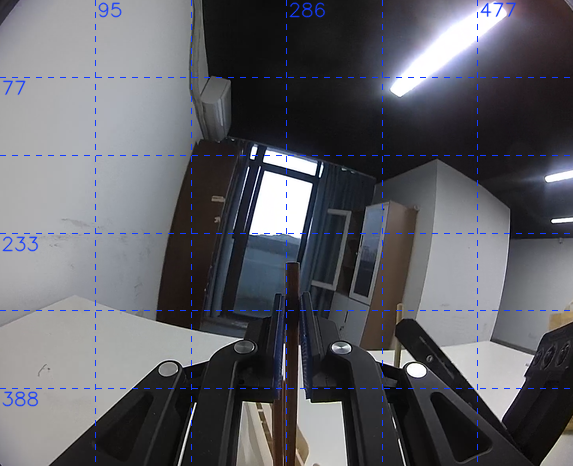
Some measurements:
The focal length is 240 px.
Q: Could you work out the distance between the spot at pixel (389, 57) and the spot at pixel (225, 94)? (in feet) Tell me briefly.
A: Around 4 feet.
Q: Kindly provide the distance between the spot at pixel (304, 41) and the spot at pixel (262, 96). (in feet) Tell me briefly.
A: Close to 3 feet.
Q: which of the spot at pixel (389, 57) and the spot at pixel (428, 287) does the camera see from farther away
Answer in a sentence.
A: The spot at pixel (428, 287) is the more distant one.
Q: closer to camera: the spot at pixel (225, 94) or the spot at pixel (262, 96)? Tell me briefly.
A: The spot at pixel (225, 94), it seems.
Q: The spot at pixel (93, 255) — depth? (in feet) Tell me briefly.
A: Maybe 3 feet.
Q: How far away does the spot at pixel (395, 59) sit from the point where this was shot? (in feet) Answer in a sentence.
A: The spot at pixel (395, 59) sits about 4 feet away.
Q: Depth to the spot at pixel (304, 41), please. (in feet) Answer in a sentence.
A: Its depth is about 4 feet.
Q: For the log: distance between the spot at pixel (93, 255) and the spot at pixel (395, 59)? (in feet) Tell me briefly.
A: Straight line: 7 feet.
